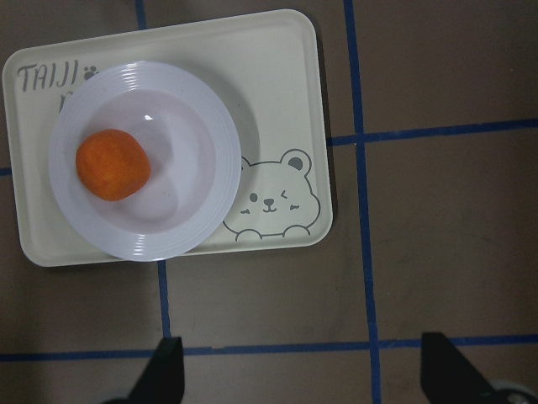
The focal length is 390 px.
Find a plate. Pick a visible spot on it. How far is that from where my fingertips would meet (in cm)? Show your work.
Where the fingertips would meet: pixel (299, 342), depth ≈ 16.0 cm
Plate: pixel (155, 101), depth ≈ 45.3 cm
Ahead = object depth − fingertip depth = 45.3 − 16.0 = 29.3 cm
Right of the fingertips ≈ -14.5 cm
Down from the fingertips ≈ -17.4 cm
Total distance = √(ahead² + right² + down²) = √(29.3² + (-14.5)² + (-17.4)²) = 37.0 cm
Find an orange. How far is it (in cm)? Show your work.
Position in the image: (113, 163)
Edges: (96, 133), (127, 195)
Span in the image = √((127 − 96)² + (195 − 133)²) = 69 px
Physical span ≈ 7.2 cm
Depth = focal length × physical span / span in the image = 390 × 7.2 / 69 = 40.7 cm
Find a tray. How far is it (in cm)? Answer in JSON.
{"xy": [256, 59], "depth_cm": 44.7}
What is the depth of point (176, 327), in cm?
47.1
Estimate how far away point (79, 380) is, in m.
0.489
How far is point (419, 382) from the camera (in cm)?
44.7
